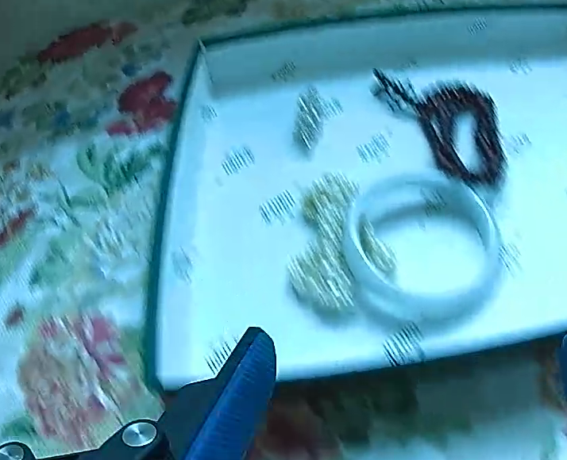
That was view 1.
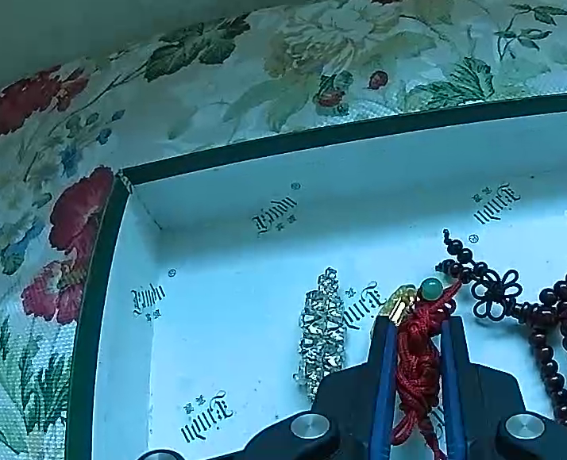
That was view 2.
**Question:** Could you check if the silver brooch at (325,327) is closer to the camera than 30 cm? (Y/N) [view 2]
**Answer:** Y

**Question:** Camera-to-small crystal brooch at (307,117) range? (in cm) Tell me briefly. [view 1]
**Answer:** Depth: 27.2 cm.

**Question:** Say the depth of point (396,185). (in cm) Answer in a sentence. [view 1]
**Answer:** Its depth is about 22.0 cm.

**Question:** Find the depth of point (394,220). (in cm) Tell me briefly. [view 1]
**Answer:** Around 22.2 cm.

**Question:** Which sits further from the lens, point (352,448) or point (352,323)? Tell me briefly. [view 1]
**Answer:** Farther: point (352,323)

